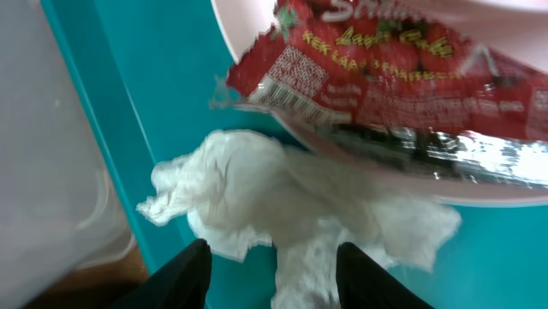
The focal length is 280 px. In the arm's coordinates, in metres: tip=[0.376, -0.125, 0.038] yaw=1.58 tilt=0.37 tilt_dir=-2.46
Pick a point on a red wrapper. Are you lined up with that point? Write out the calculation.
Red wrapper: at (364, 64)
Going straight down, the gripper lands at: (284, 228)
Error right in the picture ≈ 0.028 m
Error up in the picture ≈ 0.065 m
Picture right, in the arm's axes = (cos(yaw), sin(yaw)) = (cos(1.58), sin(1.58)) = (-0.009, 1.000)
Picture up, in the arm's axes = (-sin(yaw), cos(yaw)) = (-1.000, -0.009)
Move = error right × picture right + error up × picture up = 0.028 × (-0.009, 1.000) + 0.065 × (-1.000, -0.009) = (-0.065, 0.027) m
New position = tip + move = (0.376, -0.125) + (-0.065, 0.027) = (0.311, -0.098) m
Distance to move = √((-0.065)² + 0.027²) = 0.070 m
Lined up (within 0.02 m)? 0.070 ≥ 0.02, so no
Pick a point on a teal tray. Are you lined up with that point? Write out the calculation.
Teal tray: at (143, 50)
Going straight down, the gripper lands at: (284, 228)
Error right in the picture ≈ -0.074 m
Error up in the picture ≈ 0.077 m
Picture right, in the arm's axes = (cos(yaw), sin(yaw)) = (cos(1.58), sin(1.58)) = (-0.009, 1.000)
Picture up, in the arm's axes = (-sin(yaw), cos(yaw)) = (-1.000, -0.009)
Move = error right × picture right + error up × picture up = -0.074 × (-0.009, 1.000) + 0.077 × (-1.000, -0.009) = (-0.076, -0.075) m
New position = tip + move = (0.376, -0.125) + (-0.076, -0.075) = (0.300, -0.200) m
Distance to move = √((-0.076)² + (-0.075)²) = 0.107 m
Lined up (within 0.02 m)? 0.107 ≥ 0.02, so no
